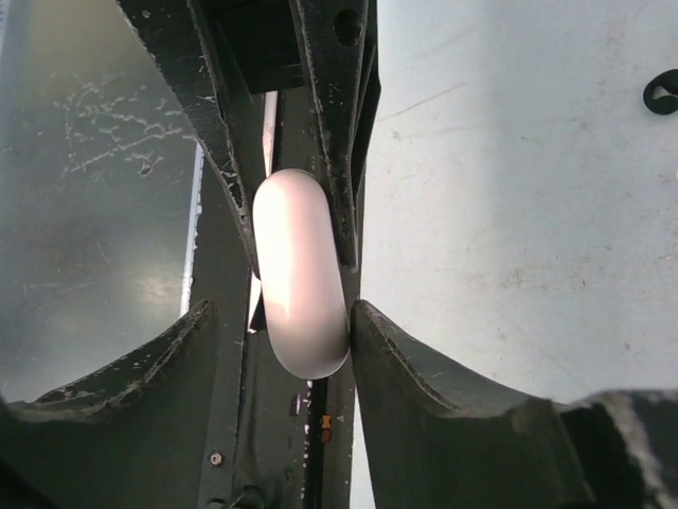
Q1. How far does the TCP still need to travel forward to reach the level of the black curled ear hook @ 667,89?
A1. 17.5cm

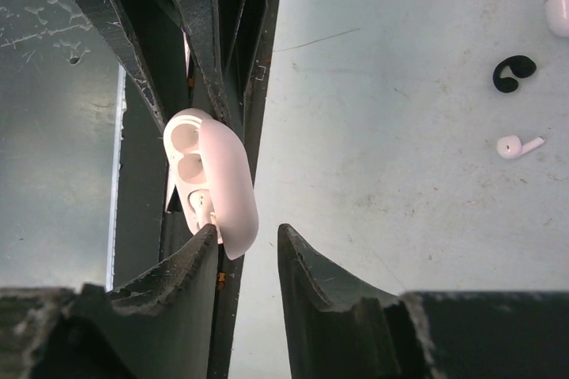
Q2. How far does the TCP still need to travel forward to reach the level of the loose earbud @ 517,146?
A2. 10.8cm

